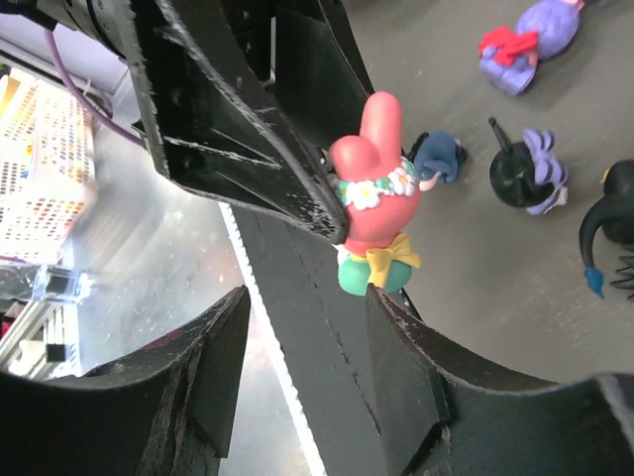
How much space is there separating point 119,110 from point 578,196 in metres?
0.696

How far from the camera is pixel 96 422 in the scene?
0.155 feet

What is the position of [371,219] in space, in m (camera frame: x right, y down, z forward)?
(0.021, -0.008, 0.145)

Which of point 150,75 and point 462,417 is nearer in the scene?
point 462,417

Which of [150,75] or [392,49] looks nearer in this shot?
[150,75]

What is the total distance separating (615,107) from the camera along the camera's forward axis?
215mm

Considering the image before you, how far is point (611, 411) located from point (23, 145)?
1.031m

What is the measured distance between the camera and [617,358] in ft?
0.629

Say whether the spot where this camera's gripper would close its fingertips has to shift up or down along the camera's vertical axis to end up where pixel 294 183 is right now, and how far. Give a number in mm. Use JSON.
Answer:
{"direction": "up", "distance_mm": 41}

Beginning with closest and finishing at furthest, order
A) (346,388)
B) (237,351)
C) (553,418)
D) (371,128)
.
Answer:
(553,418) → (237,351) → (371,128) → (346,388)

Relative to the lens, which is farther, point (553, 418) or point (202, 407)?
point (202, 407)

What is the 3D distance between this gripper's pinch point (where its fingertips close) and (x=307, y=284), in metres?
0.173

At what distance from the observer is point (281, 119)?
0.438ft

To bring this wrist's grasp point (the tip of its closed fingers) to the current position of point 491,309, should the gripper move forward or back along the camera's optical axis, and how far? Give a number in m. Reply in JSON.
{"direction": "forward", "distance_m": 0.084}

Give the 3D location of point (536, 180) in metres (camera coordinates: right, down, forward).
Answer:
(0.106, -0.029, 0.186)

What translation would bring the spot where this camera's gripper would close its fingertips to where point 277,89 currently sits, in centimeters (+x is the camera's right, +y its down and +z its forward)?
(-1.5, -9.5, 4.1)

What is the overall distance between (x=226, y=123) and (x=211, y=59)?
0.029 metres

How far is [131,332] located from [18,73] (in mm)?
602

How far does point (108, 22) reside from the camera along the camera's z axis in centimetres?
15.8

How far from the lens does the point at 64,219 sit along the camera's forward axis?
637mm

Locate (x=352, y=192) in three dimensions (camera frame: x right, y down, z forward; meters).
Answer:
(0.013, -0.018, 0.144)

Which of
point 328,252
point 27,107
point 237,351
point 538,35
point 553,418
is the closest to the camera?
point 553,418

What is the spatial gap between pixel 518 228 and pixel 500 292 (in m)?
0.040

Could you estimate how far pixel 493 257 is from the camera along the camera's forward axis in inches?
9.40

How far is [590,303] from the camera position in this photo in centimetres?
20.3

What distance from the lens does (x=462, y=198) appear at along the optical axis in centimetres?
25.9

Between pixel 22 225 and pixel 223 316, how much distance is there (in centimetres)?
66.7
